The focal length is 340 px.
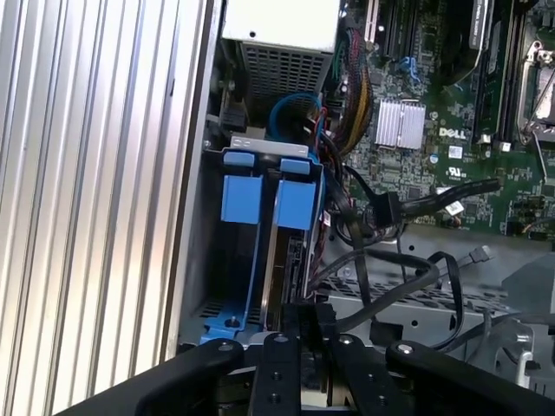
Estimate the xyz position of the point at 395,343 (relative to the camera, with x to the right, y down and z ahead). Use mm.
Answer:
(37, 41, 107)

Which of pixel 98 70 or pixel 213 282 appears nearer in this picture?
pixel 213 282

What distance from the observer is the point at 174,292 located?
18.3 cm

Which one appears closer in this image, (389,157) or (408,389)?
(408,389)

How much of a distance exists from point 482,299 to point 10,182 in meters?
0.48

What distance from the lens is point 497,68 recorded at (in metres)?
0.31

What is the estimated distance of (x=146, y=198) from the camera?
0.35 meters

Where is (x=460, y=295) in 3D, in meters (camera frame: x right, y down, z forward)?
(0.135, 0.062, 0.252)

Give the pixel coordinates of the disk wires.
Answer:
[383, 209]

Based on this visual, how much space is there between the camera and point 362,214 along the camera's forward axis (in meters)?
0.33

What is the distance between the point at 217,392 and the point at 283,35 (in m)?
0.17

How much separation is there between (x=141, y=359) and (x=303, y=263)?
247 mm

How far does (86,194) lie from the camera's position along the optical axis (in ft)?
1.15

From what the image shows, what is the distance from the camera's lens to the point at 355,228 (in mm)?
221

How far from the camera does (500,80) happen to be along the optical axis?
11.93 inches

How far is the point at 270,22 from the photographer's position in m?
0.18

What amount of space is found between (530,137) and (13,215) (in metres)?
0.52
